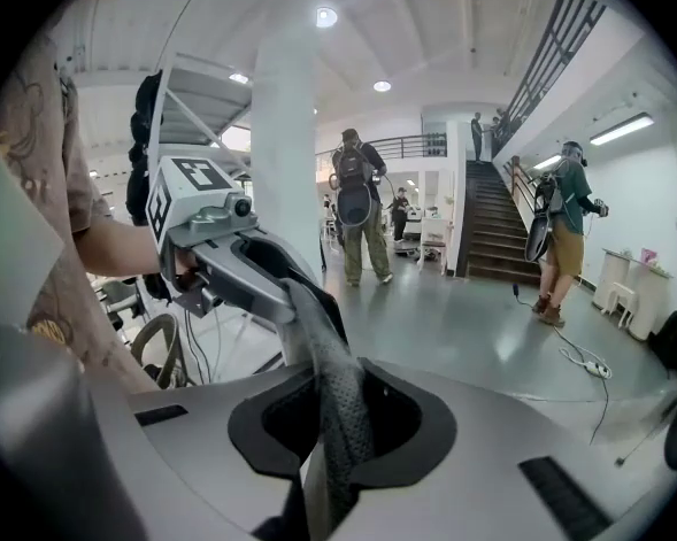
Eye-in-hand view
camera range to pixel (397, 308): 141.7 cm
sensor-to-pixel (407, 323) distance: 120.3 cm
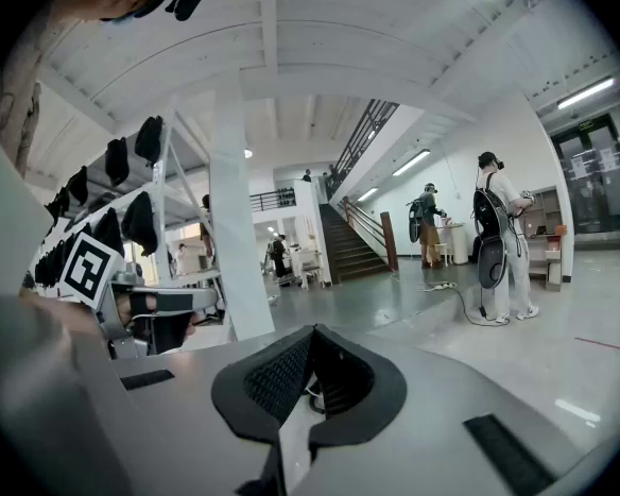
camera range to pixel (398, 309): 143.4 cm
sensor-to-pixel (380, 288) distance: 223.2 cm
